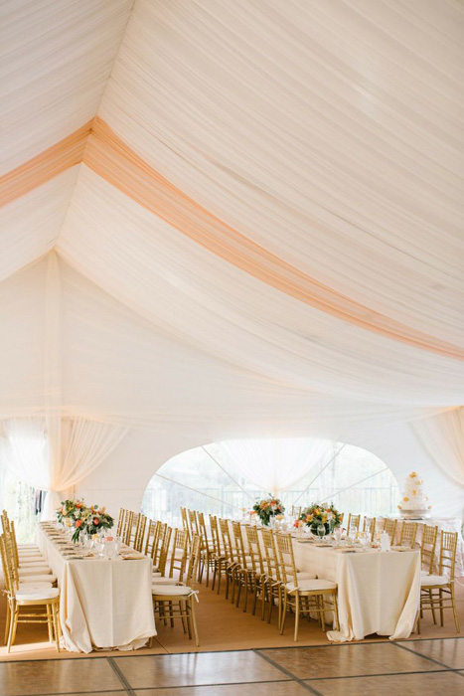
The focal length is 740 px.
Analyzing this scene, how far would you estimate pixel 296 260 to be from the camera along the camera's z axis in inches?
238

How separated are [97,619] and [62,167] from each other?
12.8 ft

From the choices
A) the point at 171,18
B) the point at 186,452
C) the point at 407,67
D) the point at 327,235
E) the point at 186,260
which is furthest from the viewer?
the point at 186,452

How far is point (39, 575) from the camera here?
7.88m

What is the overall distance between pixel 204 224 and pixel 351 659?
375cm

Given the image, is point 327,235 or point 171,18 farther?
point 327,235

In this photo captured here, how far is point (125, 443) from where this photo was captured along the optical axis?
41.3 ft

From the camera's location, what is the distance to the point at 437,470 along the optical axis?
14281 mm

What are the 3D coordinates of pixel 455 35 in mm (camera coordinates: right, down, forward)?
(1003, -1402, 3314)

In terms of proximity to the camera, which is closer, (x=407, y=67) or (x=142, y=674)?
(x=407, y=67)

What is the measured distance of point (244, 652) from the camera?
609 cm

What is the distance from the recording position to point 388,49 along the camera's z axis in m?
3.56

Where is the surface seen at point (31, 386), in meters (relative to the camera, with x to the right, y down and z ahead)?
(-2.82, 0.54, 10.40)

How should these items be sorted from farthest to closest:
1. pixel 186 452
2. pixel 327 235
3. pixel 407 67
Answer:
pixel 186 452 → pixel 327 235 → pixel 407 67

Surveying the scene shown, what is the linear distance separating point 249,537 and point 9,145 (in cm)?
492

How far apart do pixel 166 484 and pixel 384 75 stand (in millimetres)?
11230

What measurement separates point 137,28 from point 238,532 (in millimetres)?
5827

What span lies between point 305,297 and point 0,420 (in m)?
6.87

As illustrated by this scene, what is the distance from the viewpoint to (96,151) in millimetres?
6680

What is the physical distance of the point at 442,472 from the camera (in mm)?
14258

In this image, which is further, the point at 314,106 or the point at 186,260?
the point at 186,260

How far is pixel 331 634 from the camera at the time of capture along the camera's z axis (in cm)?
654

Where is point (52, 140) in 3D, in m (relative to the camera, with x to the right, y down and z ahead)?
(-1.42, -1.64, 5.83)
